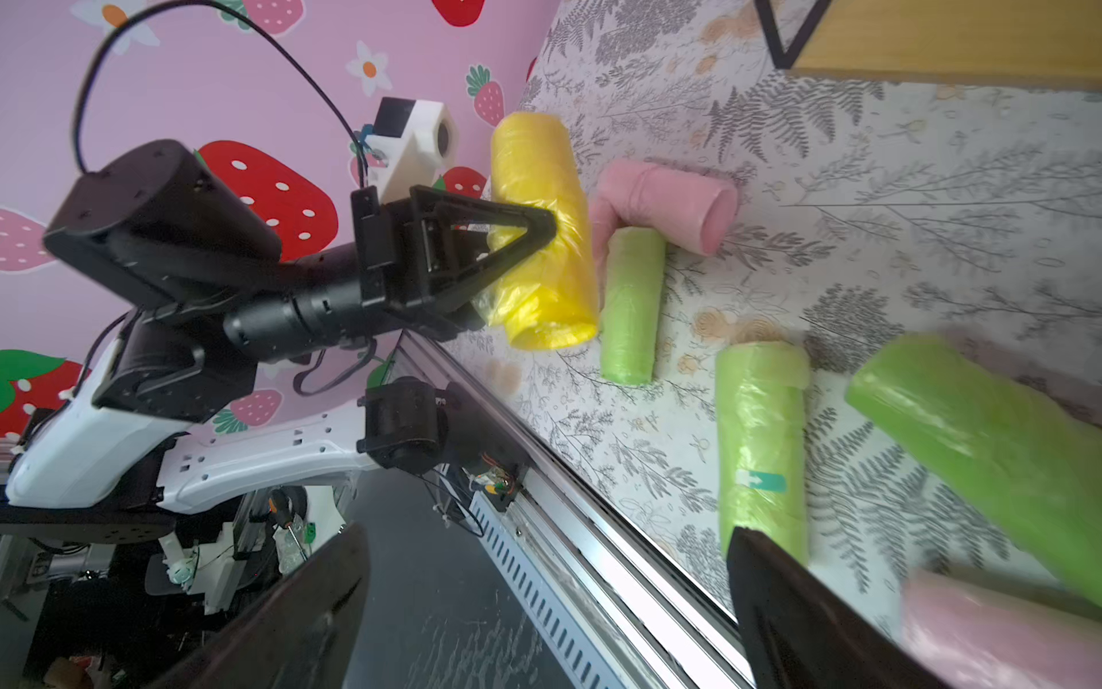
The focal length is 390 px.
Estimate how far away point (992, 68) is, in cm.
25.0
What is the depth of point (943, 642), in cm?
18.5
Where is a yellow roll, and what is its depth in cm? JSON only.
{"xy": [545, 295], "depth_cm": 19.9}
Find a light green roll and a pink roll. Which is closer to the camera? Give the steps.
Light green roll: at (637, 245), depth ≈ 36.3 cm
Pink roll: at (989, 639), depth ≈ 17.8 cm
Depths: 17.8 < 36.3
Closer: pink roll
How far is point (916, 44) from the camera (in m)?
0.28
